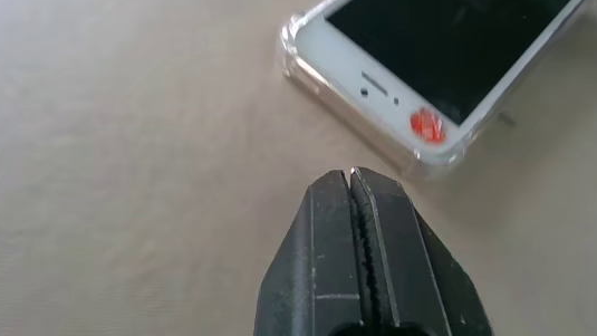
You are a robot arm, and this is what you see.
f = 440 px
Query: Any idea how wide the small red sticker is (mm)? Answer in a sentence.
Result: It measures about 11 mm.
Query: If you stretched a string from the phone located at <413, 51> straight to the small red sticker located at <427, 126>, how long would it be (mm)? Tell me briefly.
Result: Just about 26 mm.
